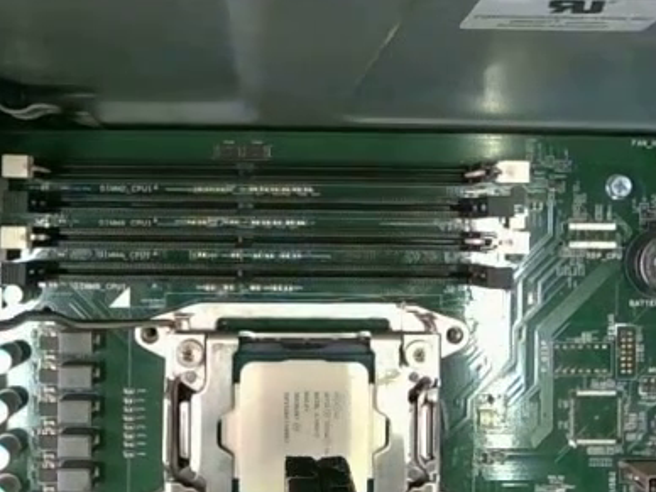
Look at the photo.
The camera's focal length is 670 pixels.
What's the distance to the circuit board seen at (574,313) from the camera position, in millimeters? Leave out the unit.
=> 218
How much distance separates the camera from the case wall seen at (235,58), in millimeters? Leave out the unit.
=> 137
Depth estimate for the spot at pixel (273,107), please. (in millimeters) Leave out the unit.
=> 181
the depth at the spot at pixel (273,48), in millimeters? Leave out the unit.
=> 127
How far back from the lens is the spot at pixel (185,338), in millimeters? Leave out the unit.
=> 199
